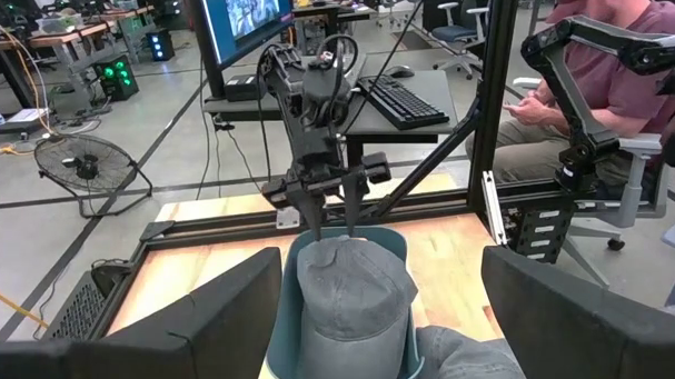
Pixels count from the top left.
Query: Using depth, how far is the point at column 469, row 260 from the person at pixel column 619, row 92 in feet? Leave out the unit.
Result: 2.9
Query: Depth-wise, which is further back, the person at pixel column 619, row 92 or the point at column 59, row 195?
Result: point at column 59, row 195
Query: I need to know: is the point at column 576, row 273 over 8.6 ft from the camera? Reply YES or NO.
Result: NO
Query: Range to the point at column 464, row 32 in feet? Leave out the unit.
Result: 13.7
Query: Taking depth into account, what's the distance between the point at column 59, row 195 and the point at column 576, row 273 in feet? Leave out the unit.
Result: 11.5
Query: Is the point at column 469, row 260 more distant from the camera than 5 ft? Reply YES or NO.
Result: NO
